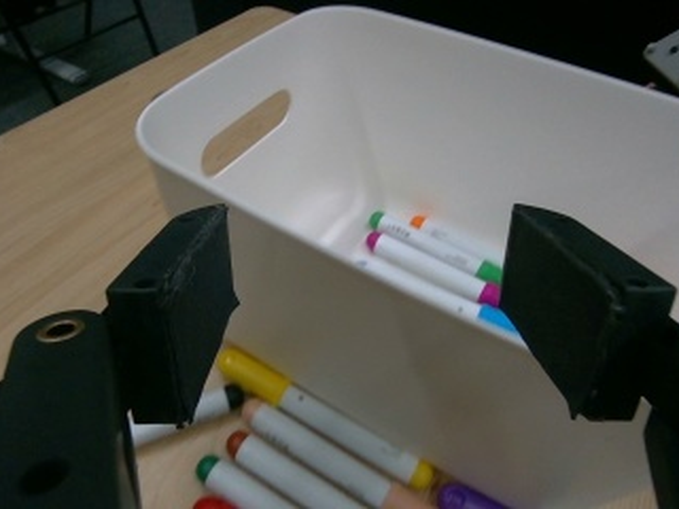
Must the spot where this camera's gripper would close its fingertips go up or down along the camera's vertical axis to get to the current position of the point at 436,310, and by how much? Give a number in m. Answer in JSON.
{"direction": "down", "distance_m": 0.022}

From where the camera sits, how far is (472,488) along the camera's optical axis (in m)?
0.228

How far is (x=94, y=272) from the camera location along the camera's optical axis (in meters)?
0.324

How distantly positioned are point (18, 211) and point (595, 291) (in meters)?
0.412

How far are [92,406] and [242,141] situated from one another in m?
0.401

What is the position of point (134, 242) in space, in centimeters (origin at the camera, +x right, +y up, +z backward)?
(-15.2, 0.9, -34.3)

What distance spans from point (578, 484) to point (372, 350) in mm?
92

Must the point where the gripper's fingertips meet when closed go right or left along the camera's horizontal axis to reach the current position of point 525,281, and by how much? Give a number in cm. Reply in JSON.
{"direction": "right", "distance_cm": 3.5}

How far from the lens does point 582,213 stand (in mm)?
279

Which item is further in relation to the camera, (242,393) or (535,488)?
(242,393)

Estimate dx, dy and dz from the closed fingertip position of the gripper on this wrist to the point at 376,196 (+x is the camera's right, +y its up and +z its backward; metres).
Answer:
(0.024, 0.041, -0.253)

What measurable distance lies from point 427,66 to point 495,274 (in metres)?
0.141

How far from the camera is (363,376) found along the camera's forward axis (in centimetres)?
20.6

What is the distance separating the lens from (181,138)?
0.737 feet

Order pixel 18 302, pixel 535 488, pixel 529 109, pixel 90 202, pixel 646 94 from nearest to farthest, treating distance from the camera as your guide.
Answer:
pixel 535 488 → pixel 646 94 → pixel 529 109 → pixel 18 302 → pixel 90 202

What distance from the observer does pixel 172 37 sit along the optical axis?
6.637ft

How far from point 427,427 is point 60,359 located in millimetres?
175

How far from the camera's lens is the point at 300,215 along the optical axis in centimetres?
34.2

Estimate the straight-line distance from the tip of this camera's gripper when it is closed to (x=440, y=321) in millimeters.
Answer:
53

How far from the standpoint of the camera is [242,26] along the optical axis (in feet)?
1.939

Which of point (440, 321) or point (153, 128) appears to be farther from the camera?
point (153, 128)

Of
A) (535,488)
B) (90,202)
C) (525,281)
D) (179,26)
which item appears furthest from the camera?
(179,26)

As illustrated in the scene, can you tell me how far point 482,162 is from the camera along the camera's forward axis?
0.979 ft

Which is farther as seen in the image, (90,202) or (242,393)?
(90,202)

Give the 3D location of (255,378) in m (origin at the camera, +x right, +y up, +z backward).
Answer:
(-0.048, -0.071, -0.264)

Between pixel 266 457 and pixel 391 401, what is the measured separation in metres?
0.077

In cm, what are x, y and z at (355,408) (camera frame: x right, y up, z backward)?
(0.8, -7.9, -23.8)
